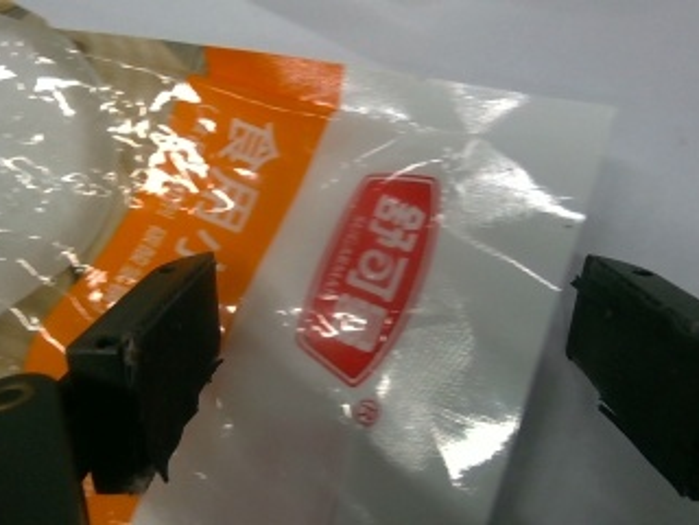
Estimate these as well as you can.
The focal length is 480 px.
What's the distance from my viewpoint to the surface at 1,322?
10.9 cm.
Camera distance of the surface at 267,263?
10.6 cm.
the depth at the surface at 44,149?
11.6 cm.
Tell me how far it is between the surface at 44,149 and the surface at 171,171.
3.2 cm.
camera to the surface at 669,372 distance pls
6.7 cm.
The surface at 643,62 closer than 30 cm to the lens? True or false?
True.
